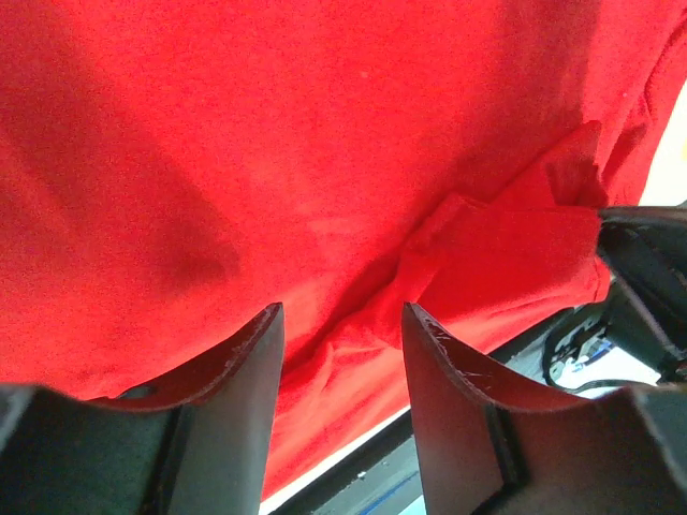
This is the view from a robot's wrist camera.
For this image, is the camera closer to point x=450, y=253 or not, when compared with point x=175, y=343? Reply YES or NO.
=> NO
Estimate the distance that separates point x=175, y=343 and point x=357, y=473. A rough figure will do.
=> about 8 inches
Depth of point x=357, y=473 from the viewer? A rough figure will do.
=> about 12 inches
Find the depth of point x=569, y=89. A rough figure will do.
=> about 8 inches
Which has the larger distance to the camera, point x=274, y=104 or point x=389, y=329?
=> point x=389, y=329
